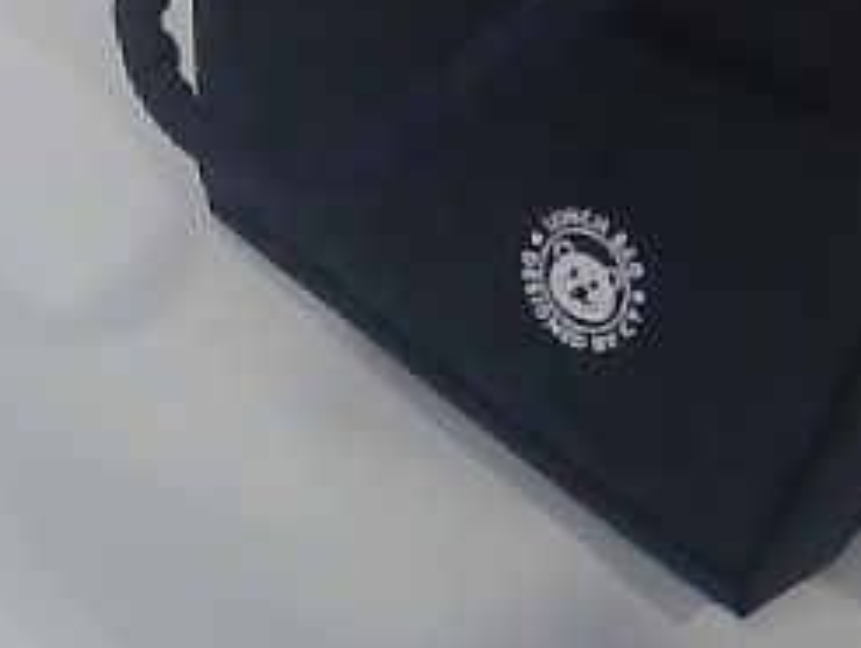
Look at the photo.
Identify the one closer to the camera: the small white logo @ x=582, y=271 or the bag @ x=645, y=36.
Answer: The bag
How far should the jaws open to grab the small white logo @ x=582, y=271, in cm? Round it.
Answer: 3 centimeters
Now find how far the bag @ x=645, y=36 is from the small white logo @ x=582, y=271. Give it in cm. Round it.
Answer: 7 centimeters
